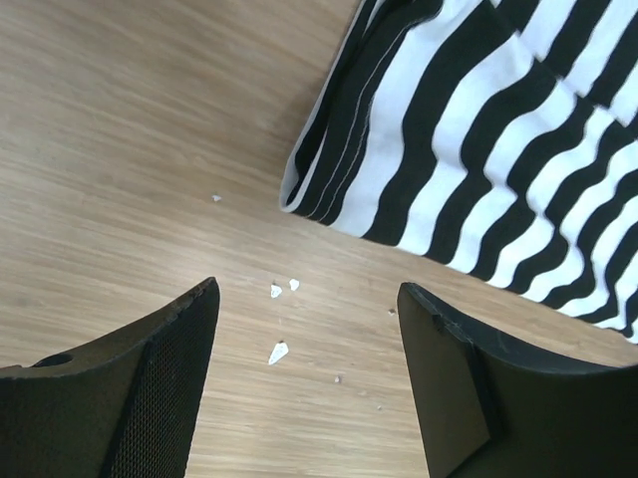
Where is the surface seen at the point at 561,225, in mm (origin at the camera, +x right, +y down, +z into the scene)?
(150, -10, 241)

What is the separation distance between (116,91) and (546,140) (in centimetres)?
21.1

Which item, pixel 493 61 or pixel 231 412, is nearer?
pixel 493 61

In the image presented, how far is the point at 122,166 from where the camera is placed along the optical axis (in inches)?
6.55

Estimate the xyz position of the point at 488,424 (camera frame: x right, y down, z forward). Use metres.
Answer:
(0.032, 0.035, 0.074)

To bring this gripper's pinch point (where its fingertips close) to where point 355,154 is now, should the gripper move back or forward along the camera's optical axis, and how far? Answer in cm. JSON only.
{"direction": "forward", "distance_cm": 2.1}

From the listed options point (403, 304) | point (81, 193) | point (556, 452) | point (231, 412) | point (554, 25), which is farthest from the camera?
point (231, 412)

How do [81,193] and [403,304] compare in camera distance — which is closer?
[403,304]

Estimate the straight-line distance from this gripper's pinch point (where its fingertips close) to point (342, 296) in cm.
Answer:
7.6

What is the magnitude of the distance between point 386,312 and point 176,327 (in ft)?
0.514

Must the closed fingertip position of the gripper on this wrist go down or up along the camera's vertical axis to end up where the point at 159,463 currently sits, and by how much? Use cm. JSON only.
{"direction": "down", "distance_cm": 3.4}

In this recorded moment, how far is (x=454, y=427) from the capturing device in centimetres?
9.2

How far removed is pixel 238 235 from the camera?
0.192 metres

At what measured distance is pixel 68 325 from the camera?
7.34 inches

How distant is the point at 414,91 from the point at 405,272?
100 millimetres

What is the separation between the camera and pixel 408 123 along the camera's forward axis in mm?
185

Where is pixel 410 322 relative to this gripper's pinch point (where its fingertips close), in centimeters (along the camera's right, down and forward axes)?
(3.4, 0.9, -1.8)

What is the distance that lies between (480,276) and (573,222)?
7.7cm

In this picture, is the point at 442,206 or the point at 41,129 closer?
the point at 41,129

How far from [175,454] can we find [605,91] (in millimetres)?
265

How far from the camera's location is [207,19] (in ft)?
0.505

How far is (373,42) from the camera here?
167 mm

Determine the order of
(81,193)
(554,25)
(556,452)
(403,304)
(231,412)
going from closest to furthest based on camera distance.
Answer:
(556,452) → (403,304) → (81,193) → (554,25) → (231,412)

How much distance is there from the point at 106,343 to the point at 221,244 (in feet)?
0.355

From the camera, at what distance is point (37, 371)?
0.064 meters

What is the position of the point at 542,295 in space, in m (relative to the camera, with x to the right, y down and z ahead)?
(0.148, 0.036, 0.258)

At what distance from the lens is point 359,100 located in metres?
0.171
